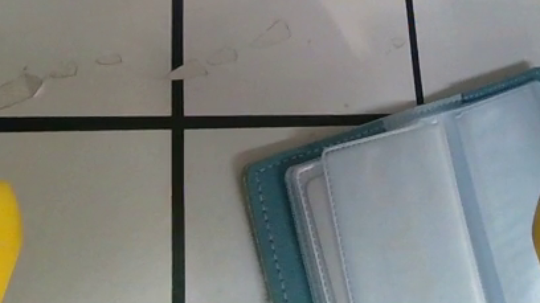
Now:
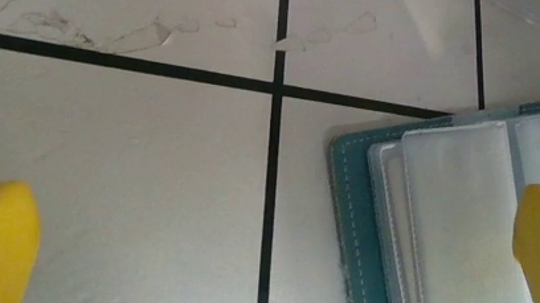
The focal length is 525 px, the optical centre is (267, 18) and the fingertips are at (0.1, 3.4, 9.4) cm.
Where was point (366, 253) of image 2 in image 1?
[292, 285]
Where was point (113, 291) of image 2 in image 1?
out of view
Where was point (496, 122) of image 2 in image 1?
[432, 119]
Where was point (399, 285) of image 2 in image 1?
out of view
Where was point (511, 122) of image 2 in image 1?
[451, 115]
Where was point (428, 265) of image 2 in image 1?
[361, 289]
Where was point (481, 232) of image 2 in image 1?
[422, 242]
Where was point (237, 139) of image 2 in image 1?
[132, 186]
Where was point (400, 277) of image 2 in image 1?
out of view
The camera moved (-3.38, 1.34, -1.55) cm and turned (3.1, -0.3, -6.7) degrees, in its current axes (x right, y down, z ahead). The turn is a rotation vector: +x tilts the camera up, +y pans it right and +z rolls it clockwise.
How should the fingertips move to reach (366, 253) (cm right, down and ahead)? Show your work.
Match in image 1: (292, 285)
Lens distortion: small
With the camera's turn undone = (292, 285) rotated by (-3.1, 0.3, 6.7) degrees = (262, 323)
Parallax in x = 262 − 366 = -104 px
Pixels from centre = 262 − 267 = -5 px
Depth = (focal length × move right − pixels from centre × move ahead) / parallax = (525 × (-3.38) − (-5) × (-1.55)) / (-104) = (-1774.5 − 7.75) / (-104) = -1782.25 / (-104) = 17.1 cm
Right of the camera = (x − centre x) × depth / focal length = (366 − 267) × 17.1 / 525 = 3.2 cm
Down from the camera = (y − centre y) × depth / focal length = (253 − 18) × 17.1 / 525 = 7.7 cm
Offset = (right, down, depth) − fingertips = (3.2, 7.7, 17.1) − (0.1, 3.4, 9.4) = (3.1, 4.3, 7.7) cm
If I closed now, would that point be between the fingertips? no
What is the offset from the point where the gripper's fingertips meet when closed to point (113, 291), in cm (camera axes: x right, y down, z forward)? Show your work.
Match in image 1: out of view, so can't triangulate
Estimated depth ≈ 13.4 cm
Right of the camera = (x − centre x) × depth / focal length = (113 − 267) × 13.4 / 525 = -3.9 cm
Down from the camera = (y − centre y) × depth / focal length = (291 − 18) × 13.4 / 525 = 7.0 cm
Offset = (right, down, depth) − fingertips = (-3.9, 7.0, 13.4) − (0.1, 3.4, 9.4) = (-4.0, 3.6, 4.0) cm
If I closed now, would that point be between the fingertips? no
